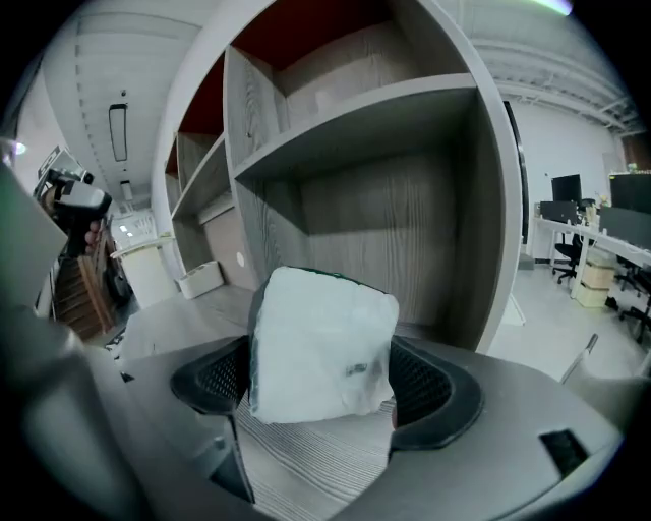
Could you work out the distance between pixel (247, 245) and pixel (259, 191)? (Unit: inches) A rough figure will do.
Approx. 3 inches.
If I drew a straight line from pixel (241, 247) to pixel (378, 280), how long would it be? (Unit: inches) A rough figure will do.
Approx. 16 inches.
How far does the camera sit from pixel (445, 201)? (Unit: inches) A rough figure will do.
Approx. 6 inches.
I want to know how far pixel (241, 247) is from the camera. (Unit: inches) A rough figure will do.
Approx. 18 inches.
Which has the larger distance to the camera, pixel (378, 244) or pixel (247, 245)?
Pixel (378, 244).
